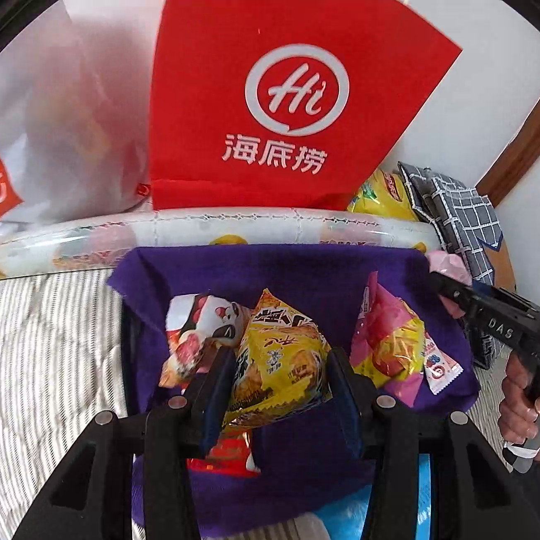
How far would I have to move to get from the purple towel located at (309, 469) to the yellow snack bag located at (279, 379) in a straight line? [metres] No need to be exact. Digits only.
0.12
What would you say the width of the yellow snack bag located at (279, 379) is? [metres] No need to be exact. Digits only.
0.04
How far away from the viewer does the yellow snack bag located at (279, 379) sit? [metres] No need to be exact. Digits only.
0.09
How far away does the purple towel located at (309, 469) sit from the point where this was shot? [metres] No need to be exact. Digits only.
0.16
